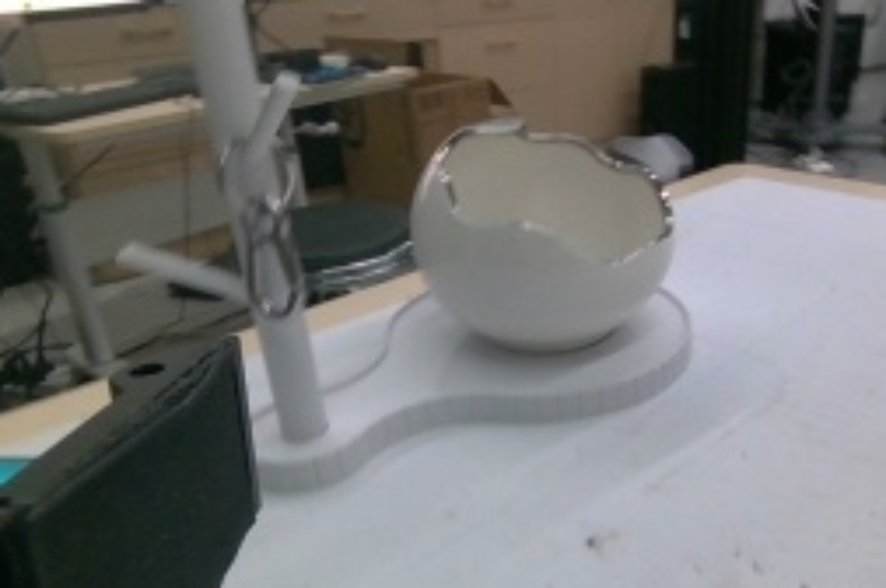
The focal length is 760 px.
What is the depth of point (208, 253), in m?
1.922
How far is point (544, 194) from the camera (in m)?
0.433
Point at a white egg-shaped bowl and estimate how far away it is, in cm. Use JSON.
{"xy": [530, 197], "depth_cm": 43.1}
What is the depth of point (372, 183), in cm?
246.1
